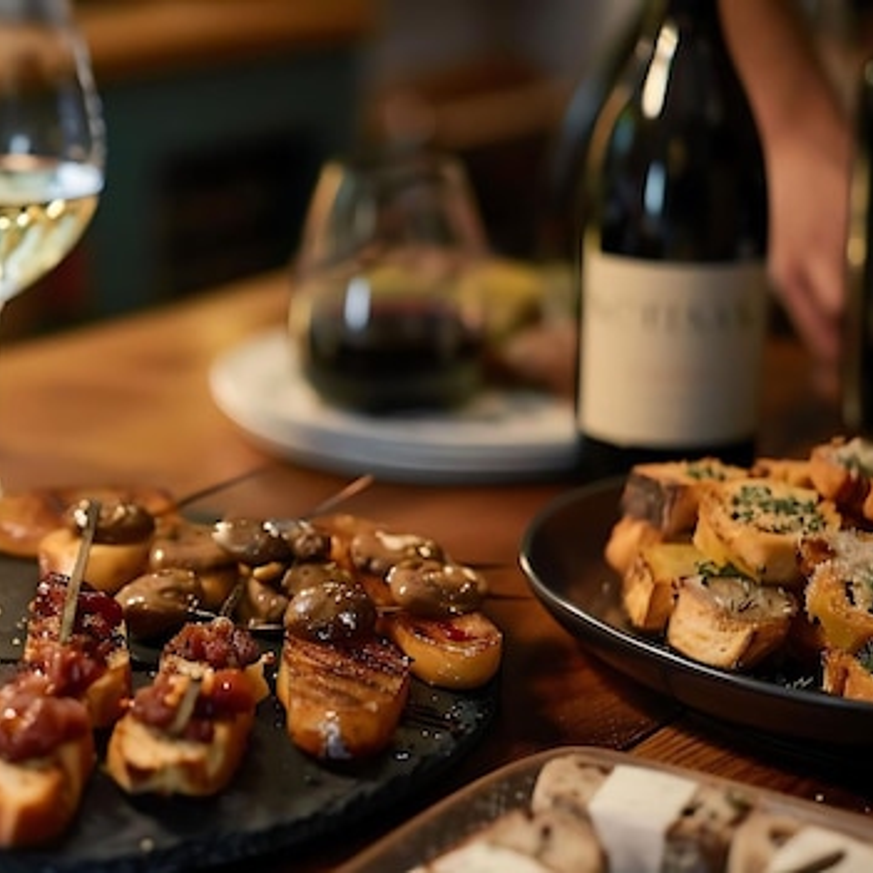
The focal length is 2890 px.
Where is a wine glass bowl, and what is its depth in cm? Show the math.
Pixel: (391, 284)
Edge pixels: (389, 411), (391, 155)
Size in pixels = √((391 − 389)² + (411 − 155)²) = 256 px
Real size ≈ 11.8 cm
Distance = focal length × real size / size in pixels = 2890 × 11.8 / 256 = 133.2 cm
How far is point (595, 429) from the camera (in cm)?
120.7
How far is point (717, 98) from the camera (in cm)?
123.0
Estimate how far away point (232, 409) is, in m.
1.33
